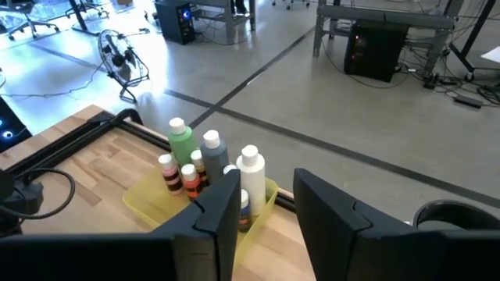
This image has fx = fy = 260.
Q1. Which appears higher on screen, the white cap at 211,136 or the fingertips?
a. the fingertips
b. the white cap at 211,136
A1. b

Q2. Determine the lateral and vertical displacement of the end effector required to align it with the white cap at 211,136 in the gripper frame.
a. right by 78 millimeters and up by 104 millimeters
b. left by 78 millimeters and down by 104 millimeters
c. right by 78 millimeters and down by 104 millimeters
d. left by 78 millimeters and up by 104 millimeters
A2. b

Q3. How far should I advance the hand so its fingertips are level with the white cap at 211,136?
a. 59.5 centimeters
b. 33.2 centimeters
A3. b

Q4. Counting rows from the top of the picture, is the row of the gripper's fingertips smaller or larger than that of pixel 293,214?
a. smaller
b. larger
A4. a

